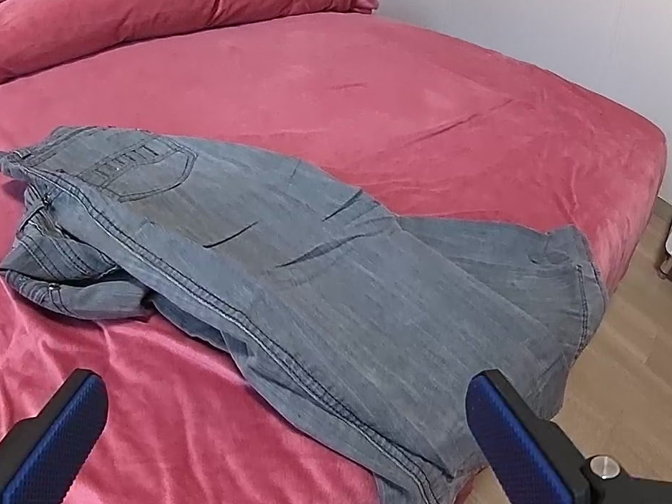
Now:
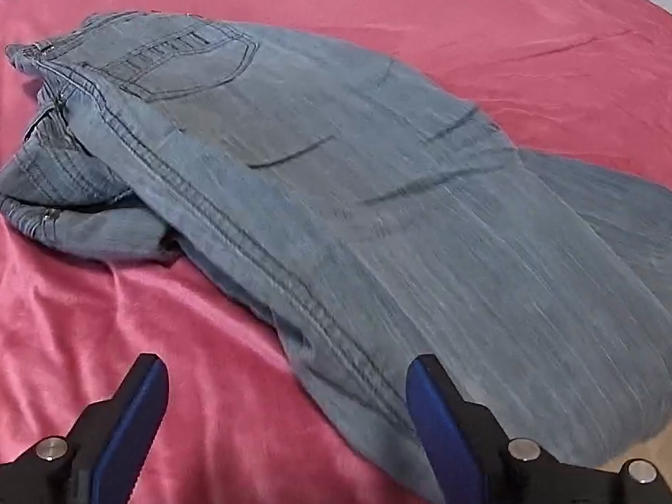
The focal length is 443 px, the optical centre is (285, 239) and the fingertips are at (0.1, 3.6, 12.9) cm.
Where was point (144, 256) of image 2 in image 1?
[128, 314]
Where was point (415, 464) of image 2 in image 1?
[337, 431]
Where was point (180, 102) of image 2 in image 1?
[142, 202]
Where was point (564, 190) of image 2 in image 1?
[436, 241]
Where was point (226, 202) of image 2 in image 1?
[188, 270]
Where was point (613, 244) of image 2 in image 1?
[477, 274]
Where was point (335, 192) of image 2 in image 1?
[261, 260]
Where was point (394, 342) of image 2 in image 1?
[309, 348]
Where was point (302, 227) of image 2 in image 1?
[241, 283]
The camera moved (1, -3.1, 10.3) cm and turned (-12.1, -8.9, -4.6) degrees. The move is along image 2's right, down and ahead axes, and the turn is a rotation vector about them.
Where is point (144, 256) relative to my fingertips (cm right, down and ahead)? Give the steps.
Same point in image 1: (128, 314)
Lens distortion: too large to triangulate
Depth ≈ 24.7 cm
Right of the camera ≈ -8.2 cm
Down from the camera ≈ 1.0 cm
From the fingertips = (right, down, depth) − fingertips = (-8.2, 1.0, 24.7) − (0.1, 3.6, 12.9) = (-8.3, -2.6, 11.8) cm
Between the fingers? no
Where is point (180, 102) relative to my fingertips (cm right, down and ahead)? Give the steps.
Same point in image 1: (142, 202)
Lens distortion: small
Corrected for the turn = (142, 202) rotated by (12.1, 8.9, 4.6) degrees = (218, 99)
Shift in x = 218 − 180 = 38 px
Pixels from centre = 218 − 285 = -67 px
Depth = (focal length × move right − pixels from centre × move ahead) / shift = (443 × 1 − (-67) × 10.3) / 38 = (443 − (-690.1)) / 38 = 1133.1 / 38 = 29.8 cm
Right of the camera ≈ -7.4 cm
Down from the camera ≈ -9.7 cm
From the fingertips = (right, down, depth) − fingertips = (-7.4, -9.7, 29.8) − (0.1, 3.6, 12.9) = (-7.5, -13.3, 16.9) cm
Between the fingers? no
